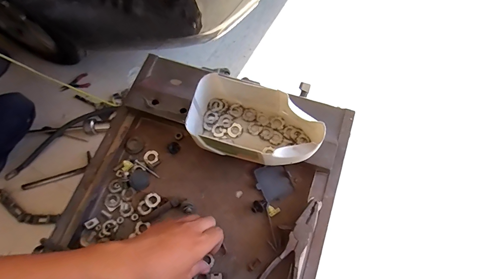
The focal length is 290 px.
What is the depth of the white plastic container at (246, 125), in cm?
40.6
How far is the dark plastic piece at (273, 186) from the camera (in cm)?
44.4
